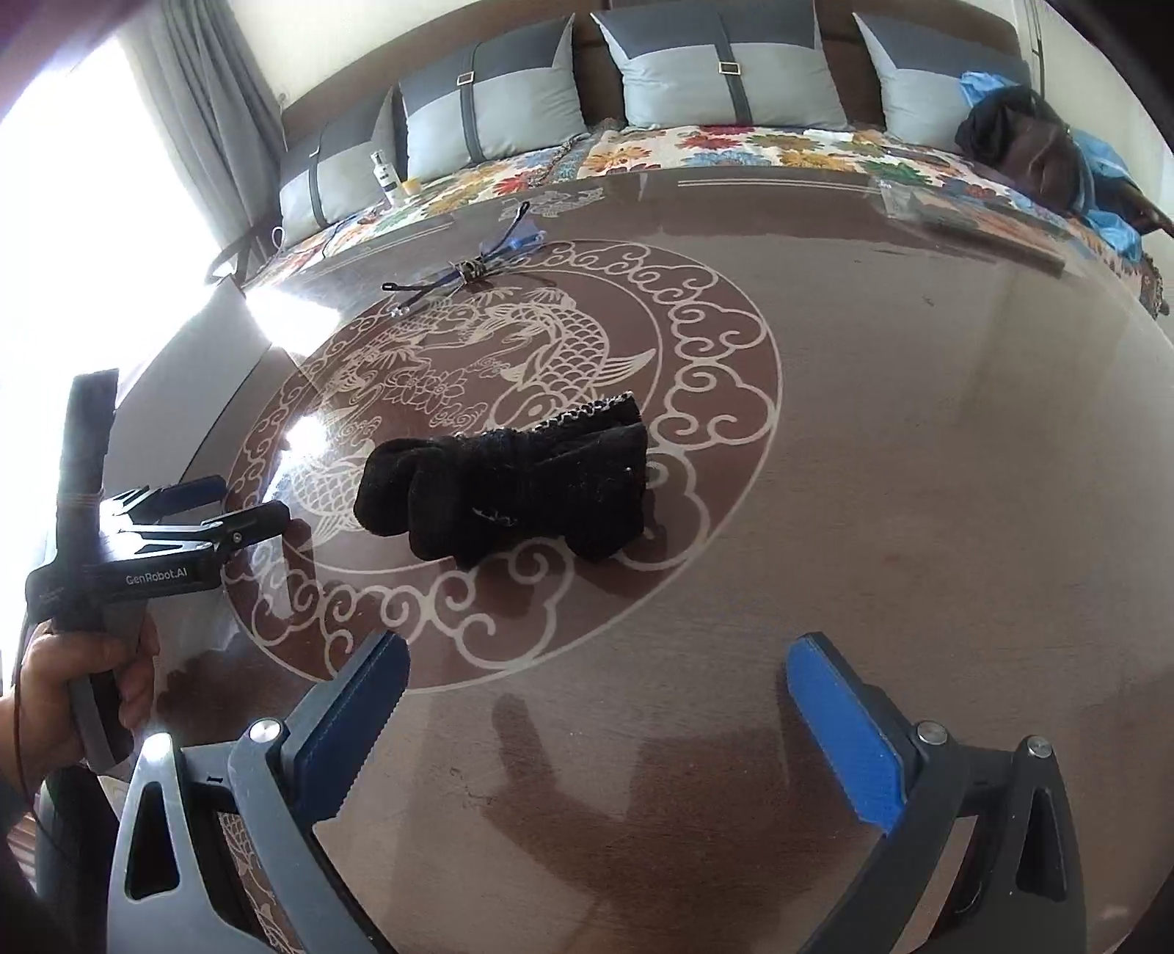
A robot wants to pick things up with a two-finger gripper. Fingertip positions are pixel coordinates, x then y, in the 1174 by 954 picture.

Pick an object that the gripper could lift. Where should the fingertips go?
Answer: [[525, 429], [571, 613]]

